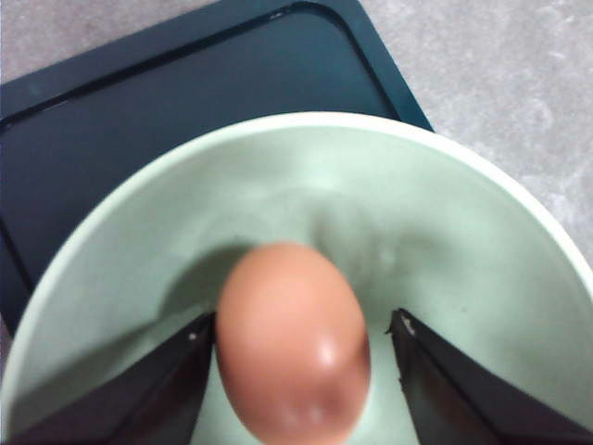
Query: Give an estimate of the distance between the spot at 351,394 and the spot at 561,276. Answer in inches.
Result: The direct distance between the spot at 351,394 and the spot at 561,276 works out to 2.3 in.
Query: What's the spatial distance between the spot at 281,156 and the spot at 170,86 (inches)?
Result: From the spot at 281,156 to the spot at 170,86 it is 2.8 in.
Query: Find the depth of the spot at 170,86. Answer in inches.
Result: The distance between the lens and the spot at 170,86 is 6.2 in.
Query: If I'm looking through this camera, how far away is the spot at 89,400 (inches)?
Result: From the viewpoint of this photo, the spot at 89,400 is 3.1 in away.
Query: Can you tell if the spot at 506,53 is closer to the camera than the spot at 554,369?
Result: nope
Query: distance camera the spot at 561,276
Answer in inches.
Result: The z-distance from the camera to the spot at 561,276 is 4.1 in.
Query: Camera distance of the spot at 281,156 (inches)?
Result: From the viewpoint of this photo, the spot at 281,156 is 4.5 in away.
